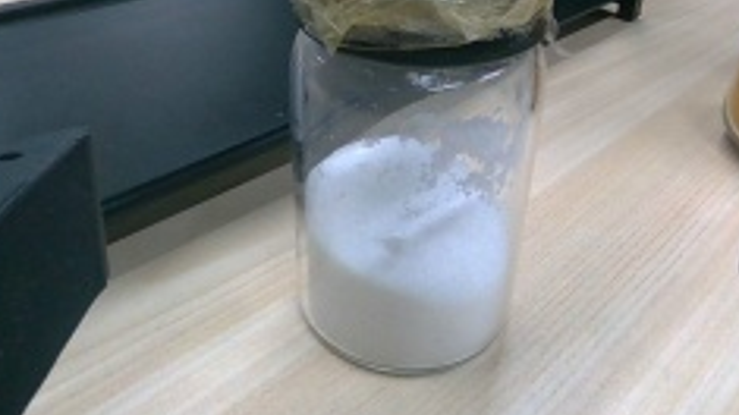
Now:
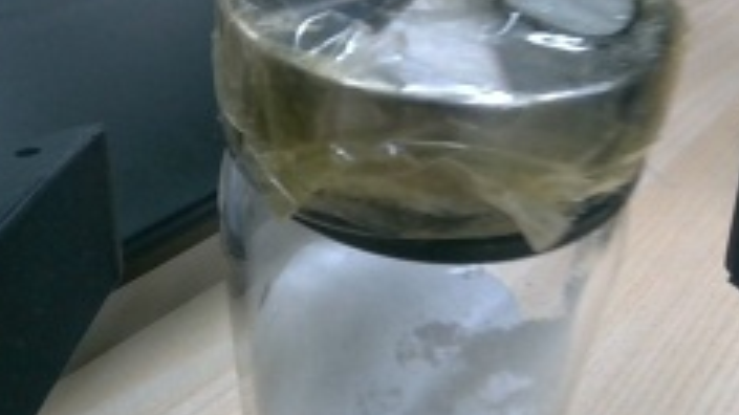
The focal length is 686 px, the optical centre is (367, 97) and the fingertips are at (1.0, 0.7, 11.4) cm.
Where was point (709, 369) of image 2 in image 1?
[645, 257]
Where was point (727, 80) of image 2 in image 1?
[685, 73]
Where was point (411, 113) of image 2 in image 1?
out of view
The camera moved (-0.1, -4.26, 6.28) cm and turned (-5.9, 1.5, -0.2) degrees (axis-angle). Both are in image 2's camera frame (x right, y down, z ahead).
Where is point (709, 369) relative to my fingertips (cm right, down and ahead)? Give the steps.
Match in image 1: (645, 257)
Lens distortion: small
Corrected for the turn = (645, 257) rotated by (5.9, -1.5, 0.2) degrees = (619, 184)
Shift in y = 184 - 369 = -185 px
Pixels from centre = 184 - 97 = 87 px
Depth = (focal length * move down - pixels from centre * move ahead) / shift = (686 * (-4.26) - 87 * 6.28) / (-185) = (-2922.36 - 546.36) / (-185) = -3468.72 / (-185) = 18.7 cm
Right of the camera = (x - centre x) * depth / focal length = (709 - 367) * 18.7 / 686 = 9.3 cm
Down from the camera = (y - centre y) * depth / focal length = (369 - 97) * 18.7 / 686 = 7.4 cm
From the fingertips = (right, down, depth) - fingertips = (9.3, 7.4, 18.7) - (1.0, 0.7, 11.4) = (8.3, 6.7, 7.3) cm
Is that point where the fingertips would close? no
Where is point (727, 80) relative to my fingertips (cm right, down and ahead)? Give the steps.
Match in image 1: (685, 73)
Lens distortion: small
Corrected for the turn = (685, 73) rotated by (5.9, -1.5, 0.2) degrees = (666, 4)
Shift in y = 4 - 80 = -76 px
Pixels from centre = 4 - 97 = -93 px
Depth = (focal length * move down - pixels from centre * move ahead) / shift = (686 * (-4.26) - (-93) * 6.28) / (-76) = (-2922.36 - (-584.04)) / (-76) = -2338.32 / (-76) = 30.8 cm
Right of the camera = (x - centre x) * depth / focal length = (727 - 367) * 30.8 / 686 = 16.2 cm
Down from the camera = (y - centre y) * depth / focal length = (80 - 97) * 30.8 / 686 = -0.8 cm
From the fingertips = (right, down, depth) - fingertips = (16.2, -0.8, 30.8) - (1.0, 0.7, 11.4) = (15.2, -1.5, 19.4) cm
Is that point where the fingertips would close? no
